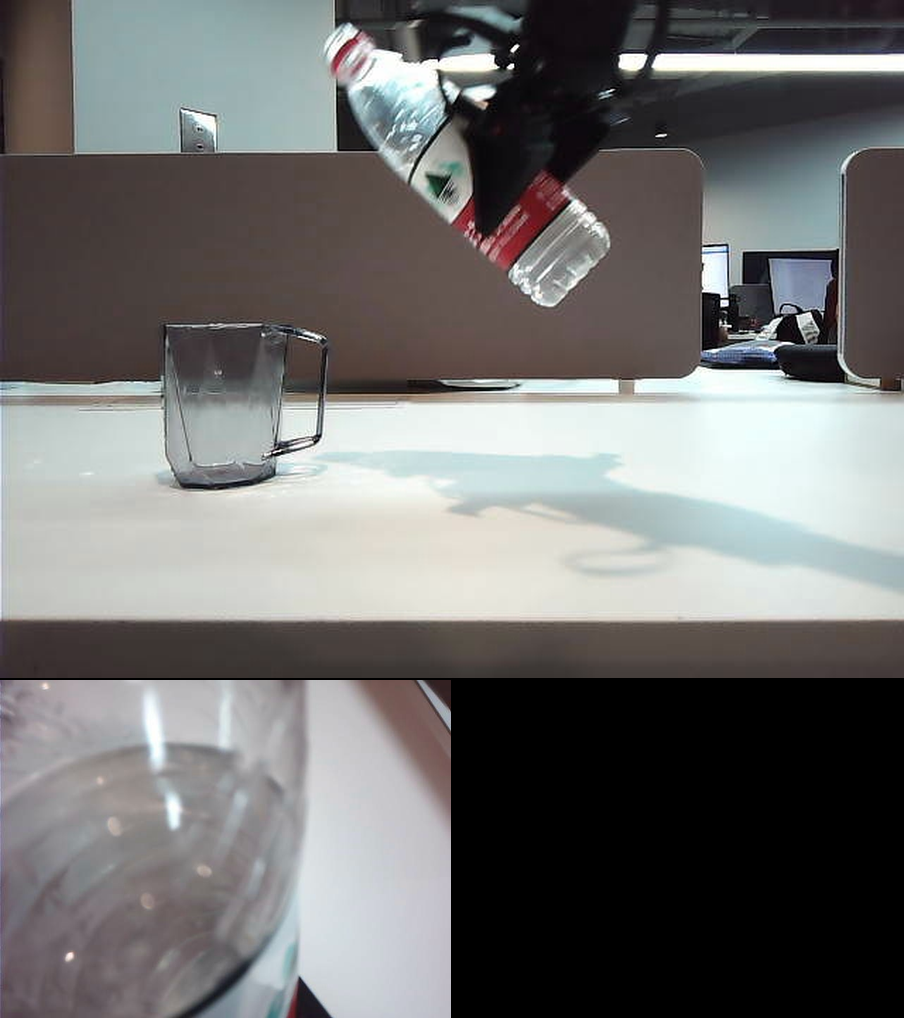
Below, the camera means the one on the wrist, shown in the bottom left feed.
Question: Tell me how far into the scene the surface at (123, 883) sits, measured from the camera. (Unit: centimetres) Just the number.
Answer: 39.9

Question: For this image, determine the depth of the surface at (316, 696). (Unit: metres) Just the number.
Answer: 0.388

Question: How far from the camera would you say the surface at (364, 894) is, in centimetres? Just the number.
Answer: 35.3

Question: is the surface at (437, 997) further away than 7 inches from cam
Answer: Yes.

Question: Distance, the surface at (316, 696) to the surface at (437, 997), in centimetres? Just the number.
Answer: 37.9

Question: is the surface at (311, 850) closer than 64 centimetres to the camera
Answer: Yes.

